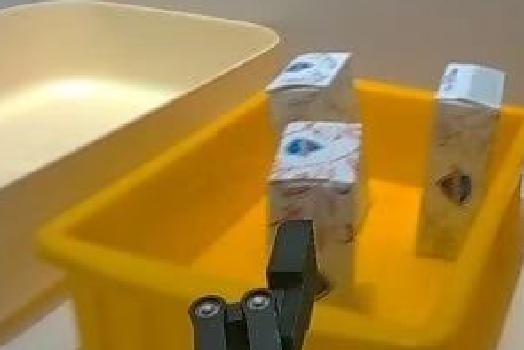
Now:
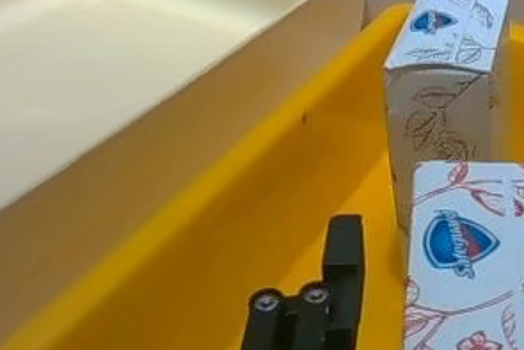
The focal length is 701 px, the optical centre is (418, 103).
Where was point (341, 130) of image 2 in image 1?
[251, 148]
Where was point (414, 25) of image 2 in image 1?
[288, 69]
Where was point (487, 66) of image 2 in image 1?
[326, 84]
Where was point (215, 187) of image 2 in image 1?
[166, 161]
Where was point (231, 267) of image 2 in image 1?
[177, 219]
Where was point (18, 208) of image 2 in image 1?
[51, 170]
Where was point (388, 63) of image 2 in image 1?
[269, 87]
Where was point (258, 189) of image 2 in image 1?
[193, 171]
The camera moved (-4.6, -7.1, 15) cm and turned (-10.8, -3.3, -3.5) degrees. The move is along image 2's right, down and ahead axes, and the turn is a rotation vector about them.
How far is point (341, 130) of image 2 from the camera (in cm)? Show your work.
Match in image 1: (251, 148)
Lens distortion: small
Corrected for the turn = (251, 148) rotated by (10.8, 3.3, 3.5) degrees = (294, 7)
Shift in y = 7 − 130 = -123 px
Pixels from centre = 7 − 103 = -96 px
Depth = (focal length × move down − pixels from centre × move ahead) ÷ shift = (701 × (-7.1) − (-96) × 15) ÷ (-123) = (-4977.1 − (-1440)) ÷ (-123) = -3537.1 ÷ (-123) = 28.8 cm
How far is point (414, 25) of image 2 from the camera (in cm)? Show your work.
Match in image 1: (288, 69)
Lens distortion: small
Corrected for the turn = (288, 69) rotated by (10.8, 3.3, 3.5) degrees = (333, -72)
Shift in y = -72 − 25 = -97 px
Pixels from centre = -72 − 103 = -175 px
Depth = (focal length × move down − pixels from centre × move ahead) ÷ shift = (701 × (-7.1) − (-175) × 15) ÷ (-97) = (-4977.1 − (-2625)) ÷ (-97) = -2352.1 ÷ (-97) = 24.2 cm
